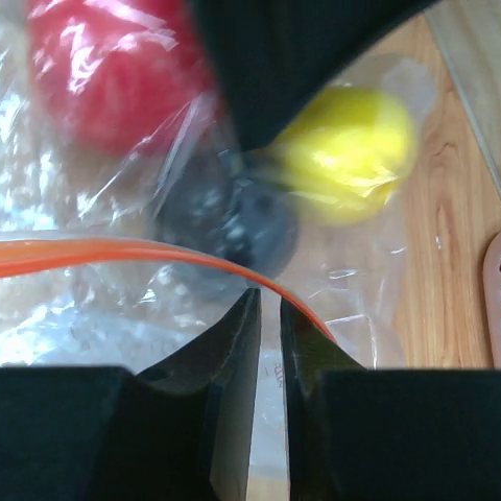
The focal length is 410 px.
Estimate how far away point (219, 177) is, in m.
0.161
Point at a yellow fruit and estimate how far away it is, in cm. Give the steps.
Pixel: (348, 148)
Edge pixels: (304, 201), (397, 100)
Size in the image = sqrt((397 - 304)^2 + (201 - 100)^2) = 137 px
Real size ≈ 6.2 cm
Depth = focal length * real size / size in the image = 410 * 6.2 / 137 = 18.6 cm
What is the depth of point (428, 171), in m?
0.279
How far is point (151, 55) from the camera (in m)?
0.153
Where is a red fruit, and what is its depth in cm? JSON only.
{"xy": [120, 70], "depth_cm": 15.3}
